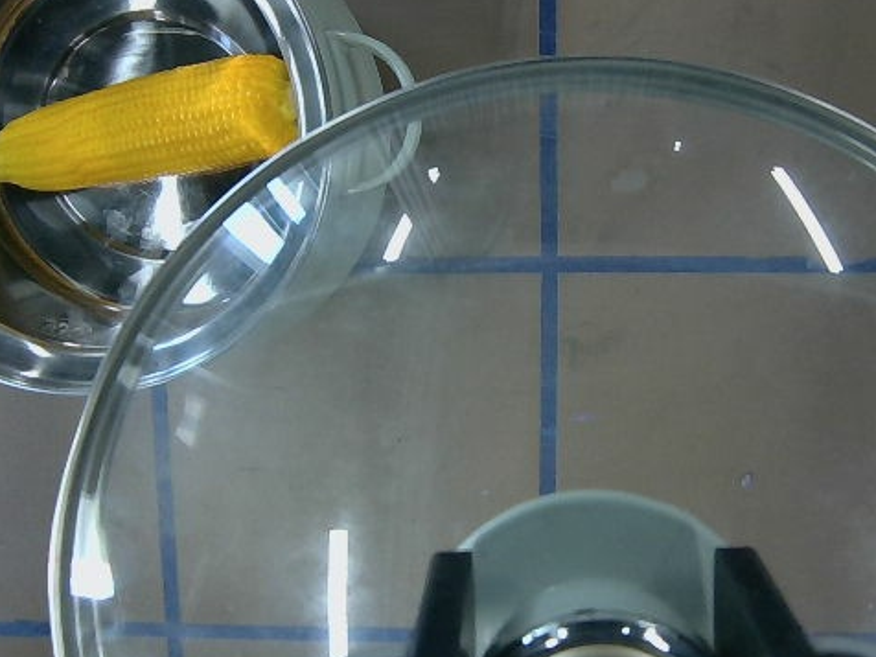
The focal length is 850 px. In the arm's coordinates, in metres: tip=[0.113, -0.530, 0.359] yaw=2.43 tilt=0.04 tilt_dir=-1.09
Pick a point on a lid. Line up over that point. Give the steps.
Lid: pixel (665, 282)
Where the gripper would land: (593, 597)
Error right in the picture: about 0.053 m
Error up in the picture: about 0.032 m
Picture right, in the arm's axes = (cos(yaw), sin(yaw)) = (cos(2.43), sin(2.43)) = (-0.757, 0.653)
Picture up, in the arm's axes = (-sin(yaw), cos(yaw)) = (-0.653, -0.757)
Move = error right * picture right + error up * picture up = 0.053 * (-0.757, 0.653) + 0.032 * (-0.653, -0.757) = (-0.061, 0.010) m
New position = tip + move = (0.113, -0.530) + (-0.061, 0.010) = (0.052, -0.520) m
Distance to move = sqrt((-0.061)^2 + 0.010^2) = 0.062 m
Lined up before the move (within 0.02 m)? 0.062 >= 0.02, so no
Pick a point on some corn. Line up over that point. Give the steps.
Corn: pixel (223, 113)
Where the gripper would land: (593, 597)
Error right in the picture: about -0.168 m
Error up in the picture: about 0.123 m
Picture right, in the arm's axes = (cos(yaw), sin(yaw)) = (cos(2.43), sin(2.43)) = (-0.757, 0.653)
Picture up, in the arm's axes = (-sin(yaw), cos(yaw)) = (-0.653, -0.757)
Move = error right * picture right + error up * picture up = -0.168 * (-0.757, 0.653) + 0.123 * (-0.653, -0.757) = (0.047, -0.203) m
New position = tip + move = (0.113, -0.530) + (0.047, -0.203) = (0.160, -0.733) m
Distance to move = sqrt(0.047^2 + (-0.203)^2) = 0.208 m
Lined up before the move (within 0.02 m)? 0.208 >= 0.02, so no
